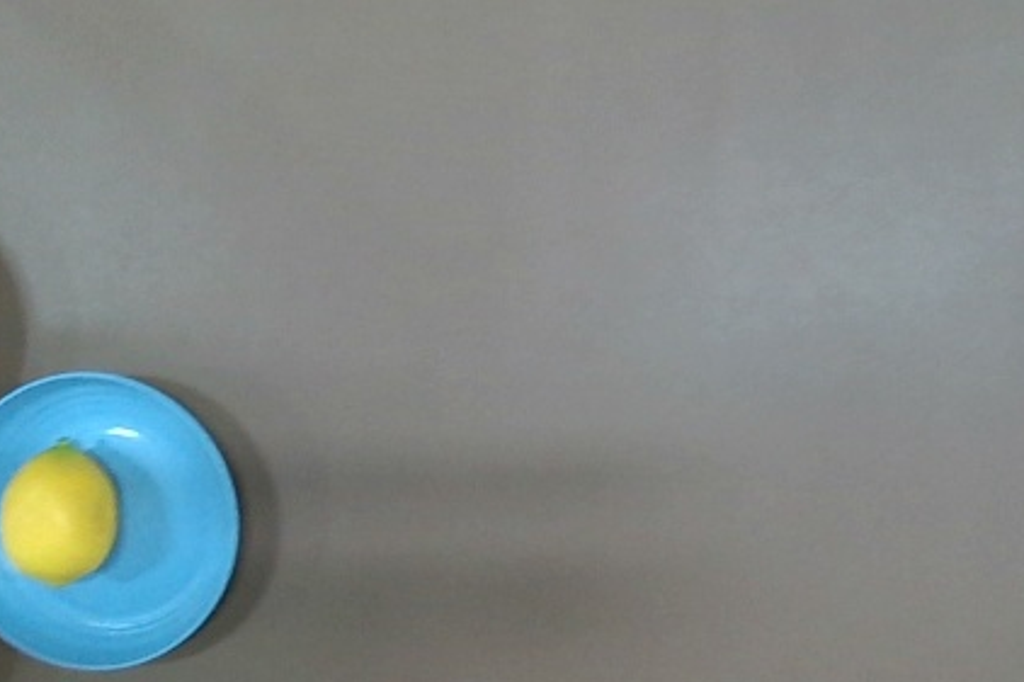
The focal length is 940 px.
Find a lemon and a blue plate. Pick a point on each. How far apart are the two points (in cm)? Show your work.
Lemon: at (61, 518), depth ≈ 58.1 cm
Blue plate: at (171, 532), depth ≈ 62.7 cm
Offset in the image plane ≈ 4.8 cm
Depth offset = 62.7 - 58.1 = 4.6 cm
Straight-line distance = √(offset in the image plane² + depth offset²) = √(4.8² + 4.6²) = 6.6 cm
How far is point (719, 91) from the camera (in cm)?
59.4
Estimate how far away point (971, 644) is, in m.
0.612
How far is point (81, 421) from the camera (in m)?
0.624
